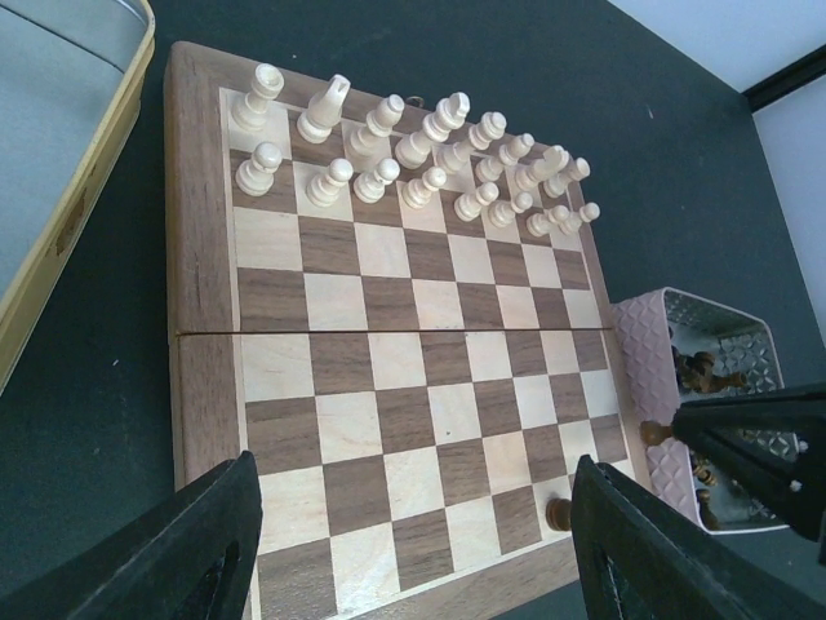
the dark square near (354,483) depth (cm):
22.3
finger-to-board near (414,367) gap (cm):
16.2
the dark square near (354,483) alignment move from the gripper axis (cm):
2.9 to the left / 9.3 down
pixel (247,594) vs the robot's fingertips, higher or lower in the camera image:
lower
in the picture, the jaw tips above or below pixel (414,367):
below
